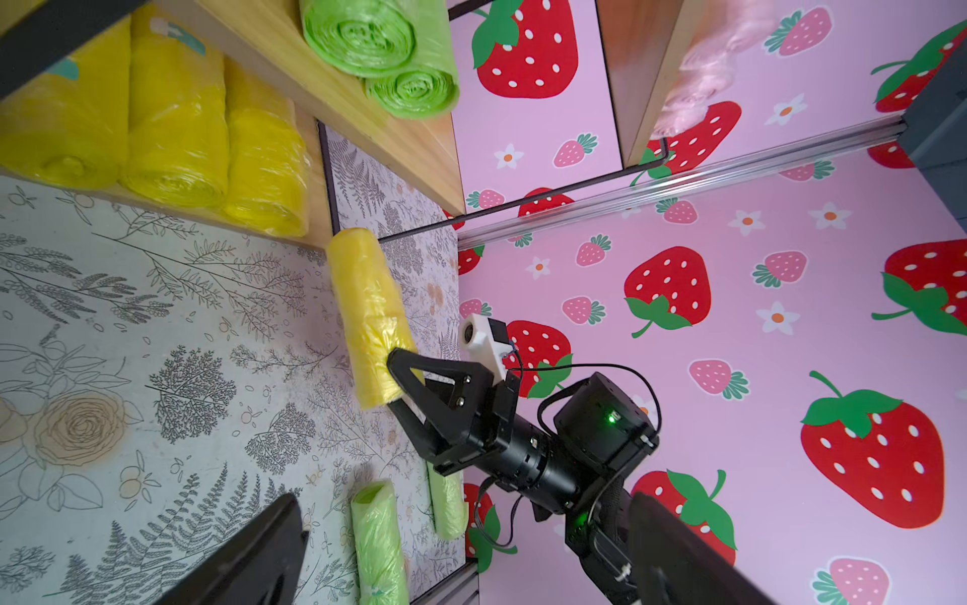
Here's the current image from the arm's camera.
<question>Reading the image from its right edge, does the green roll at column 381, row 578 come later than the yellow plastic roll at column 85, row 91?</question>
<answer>no</answer>
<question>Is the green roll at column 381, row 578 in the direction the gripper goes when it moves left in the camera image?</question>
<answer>yes</answer>
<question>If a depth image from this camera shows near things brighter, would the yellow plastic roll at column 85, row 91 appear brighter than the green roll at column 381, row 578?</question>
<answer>yes</answer>
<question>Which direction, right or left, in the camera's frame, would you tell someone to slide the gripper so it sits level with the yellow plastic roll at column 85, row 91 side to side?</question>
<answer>left</answer>
